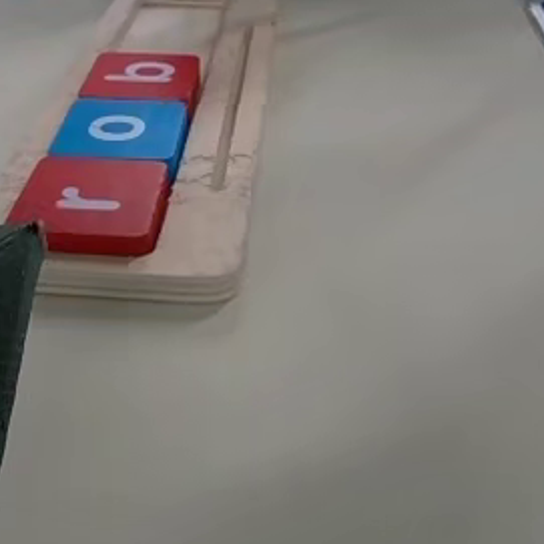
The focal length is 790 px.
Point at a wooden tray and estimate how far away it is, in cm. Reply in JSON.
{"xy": [227, 29], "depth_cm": 25.2}
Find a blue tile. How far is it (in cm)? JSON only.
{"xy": [99, 129], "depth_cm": 18.9}
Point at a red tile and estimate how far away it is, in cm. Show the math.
Pixel: (93, 205)
Edges: (17, 203), (166, 210)
Span in the image = √((166 - 17)² + (210 - 203)²) = 149 px
Physical span ≈ 3.1 cm
Distance from the camera = focal length · physical span / span in the image = 790 · 3.1 / 149 = 16.4 cm
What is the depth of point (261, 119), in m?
0.203
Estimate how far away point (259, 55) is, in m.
0.236
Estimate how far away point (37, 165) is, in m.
0.175
